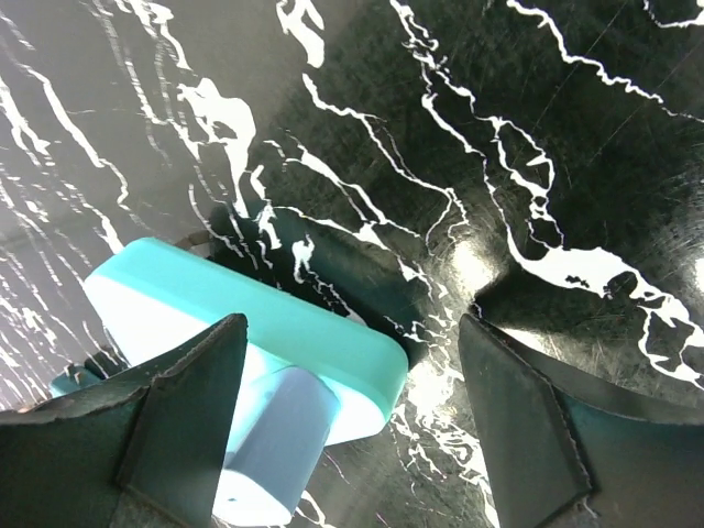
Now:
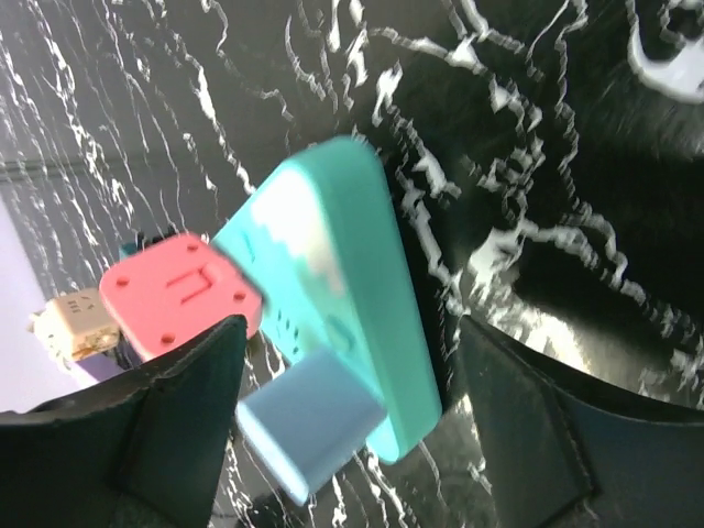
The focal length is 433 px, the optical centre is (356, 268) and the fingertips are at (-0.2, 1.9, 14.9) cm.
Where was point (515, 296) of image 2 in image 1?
[454, 426]
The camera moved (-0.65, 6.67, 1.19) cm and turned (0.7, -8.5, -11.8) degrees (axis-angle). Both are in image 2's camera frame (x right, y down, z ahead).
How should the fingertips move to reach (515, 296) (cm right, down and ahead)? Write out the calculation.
Same point in image 1: (454, 426)
Lens distortion: small
Corrected for the turn = (454, 426) rotated by (-0.7, 8.5, 11.8) degrees = (487, 463)
Parallax in y = 463 - 296 = 167 px
Pixels from centre = 463 - 268 = 195 px
Depth = (focal length * move down - pixels from centre * move ahead) / parallax = (433 * 6.67 - 195 * 1.19) / 167 = (2888.11 - 232.05) / 167 = 2656.06 / 167 = 15.9 cm
Right of the camera = (x - centre x) * depth / focal length = (515 - 356) * 15.9 / 433 = 5.8 cm
Down from the camera = (y - centre y) * depth / focal length = (296 - 268) * 15.9 / 433 = 1.0 cm
From the fingertips = (right, down, depth) - fingertips = (5.8, 1.0, 15.9) - (-0.2, 1.9, 14.9) = (6.0, -0.9, 1.0) cm
Would the fingertips close on that exact spot? no
